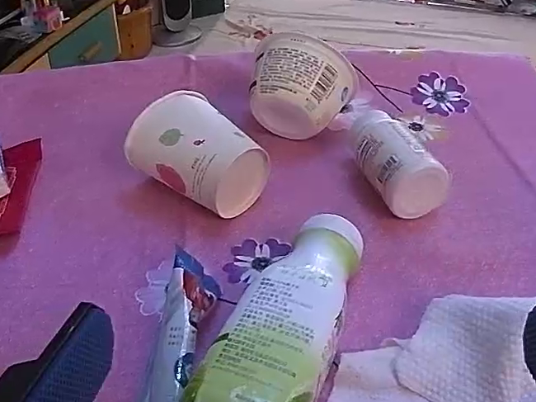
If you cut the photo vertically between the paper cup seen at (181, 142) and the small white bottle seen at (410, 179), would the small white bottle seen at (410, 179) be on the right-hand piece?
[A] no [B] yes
B

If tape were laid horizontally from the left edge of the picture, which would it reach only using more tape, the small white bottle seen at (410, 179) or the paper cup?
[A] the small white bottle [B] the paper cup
A

